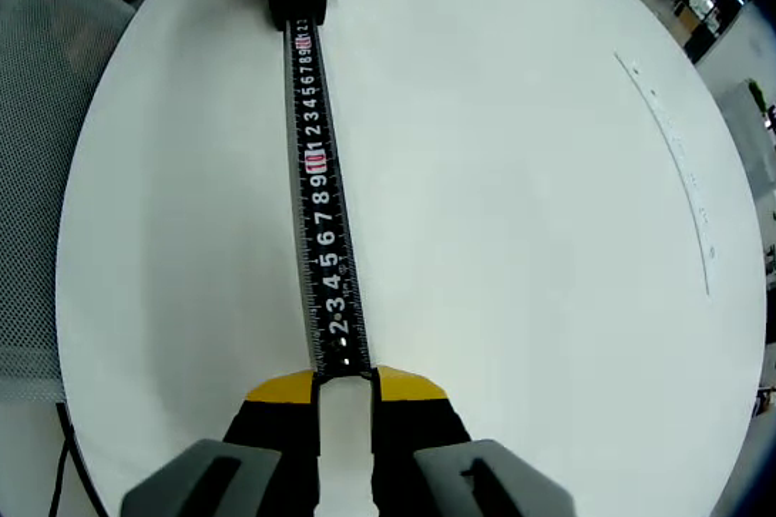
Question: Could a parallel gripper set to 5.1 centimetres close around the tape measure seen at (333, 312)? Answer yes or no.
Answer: yes

